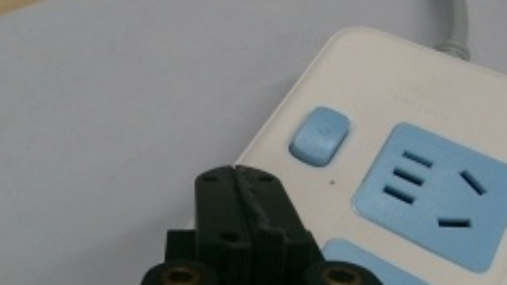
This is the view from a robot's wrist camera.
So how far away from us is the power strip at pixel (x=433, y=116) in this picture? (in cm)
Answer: Approximately 12.7 cm
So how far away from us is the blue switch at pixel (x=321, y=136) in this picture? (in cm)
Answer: Approximately 12.4 cm
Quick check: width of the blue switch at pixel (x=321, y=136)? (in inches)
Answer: Approximately 0.4 in
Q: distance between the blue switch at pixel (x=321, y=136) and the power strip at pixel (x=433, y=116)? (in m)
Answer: Approximately 0.032 m
